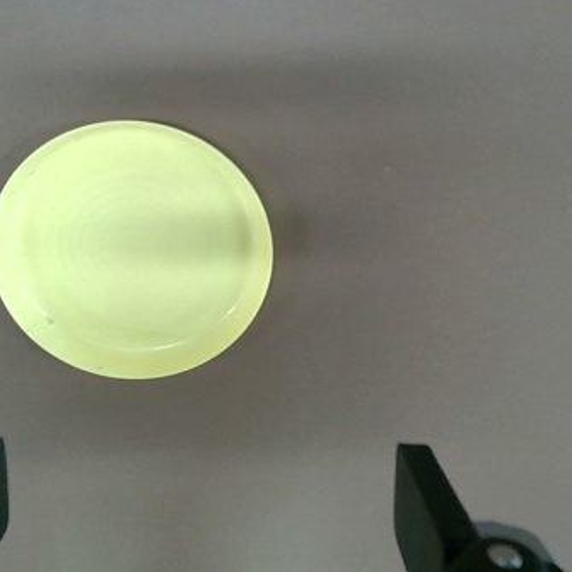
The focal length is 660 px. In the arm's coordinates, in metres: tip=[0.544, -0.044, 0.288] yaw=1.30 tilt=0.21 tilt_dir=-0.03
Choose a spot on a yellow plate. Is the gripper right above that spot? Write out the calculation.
Yellow plate: pixel (130, 239)
Going straight down, the gripper lands at: (206, 172)
Offset right in the image ≈ -0.053 m
Offset up in the image ≈ -0.046 m
Image right, in the arm's axes = (cos(yaw), sin(yaw)) = (cos(1.30), sin(1.30)) = (0.267, 0.964)
Image up, in the arm's axes = (-sin(yaw), cos(yaw)) = (-0.964, 0.267)
Move = offset right × image right + offset up × image up = -0.053 × (0.267, 0.964) + (-0.046) × (-0.964, 0.267) = (0.030, -0.063) m
Goal = tip + move = (0.544, -0.044) + (0.030, -0.063) = (0.574, -0.107) m
Length of the move = √(0.030² + (-0.063)²) = 0.070 m
Lined up (within 0.02 m)? 0.070 ≥ 0.02, so no
